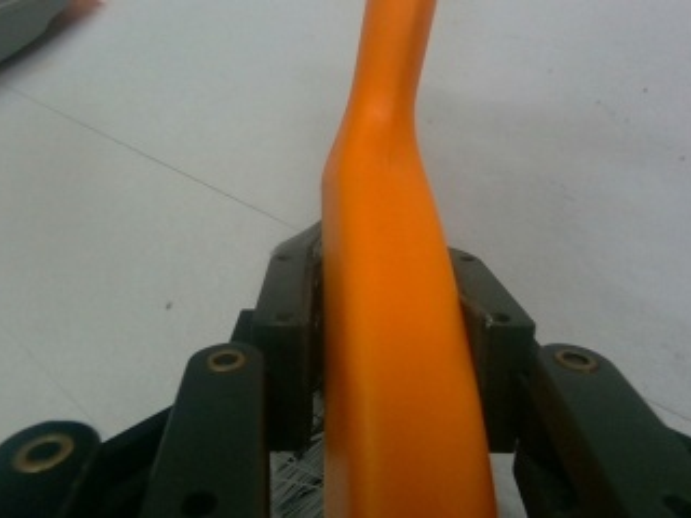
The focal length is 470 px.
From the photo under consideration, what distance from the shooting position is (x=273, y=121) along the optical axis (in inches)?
7.73

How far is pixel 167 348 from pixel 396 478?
11.8 centimetres

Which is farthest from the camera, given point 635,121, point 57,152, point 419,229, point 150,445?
point 57,152

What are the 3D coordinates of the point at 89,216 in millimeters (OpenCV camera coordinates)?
(-111, -18, 200)

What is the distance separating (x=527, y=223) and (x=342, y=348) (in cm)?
9.3

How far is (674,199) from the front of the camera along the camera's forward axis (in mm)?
139

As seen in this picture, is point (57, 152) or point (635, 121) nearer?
point (635, 121)

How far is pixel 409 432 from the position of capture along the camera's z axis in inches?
2.64

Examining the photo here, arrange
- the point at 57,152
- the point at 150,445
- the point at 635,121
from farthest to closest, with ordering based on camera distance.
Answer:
the point at 57,152 → the point at 635,121 → the point at 150,445

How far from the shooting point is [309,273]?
0.308ft

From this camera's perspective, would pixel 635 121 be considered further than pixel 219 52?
No

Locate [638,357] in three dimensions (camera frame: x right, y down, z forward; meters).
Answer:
(0.075, 0.025, 0.123)

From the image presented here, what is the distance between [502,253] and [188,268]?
110 millimetres

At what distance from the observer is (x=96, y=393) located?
0.521 ft

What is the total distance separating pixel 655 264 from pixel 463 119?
0.257ft

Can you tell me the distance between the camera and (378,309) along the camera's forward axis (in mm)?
80

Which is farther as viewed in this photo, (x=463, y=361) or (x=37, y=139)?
(x=37, y=139)

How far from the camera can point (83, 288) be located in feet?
0.597

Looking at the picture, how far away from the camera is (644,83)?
0.159m

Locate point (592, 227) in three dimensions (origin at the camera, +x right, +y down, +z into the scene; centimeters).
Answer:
(7.3, -0.9, 14.2)

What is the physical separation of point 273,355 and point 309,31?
0.187 metres

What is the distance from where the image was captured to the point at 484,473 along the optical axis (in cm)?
6.6
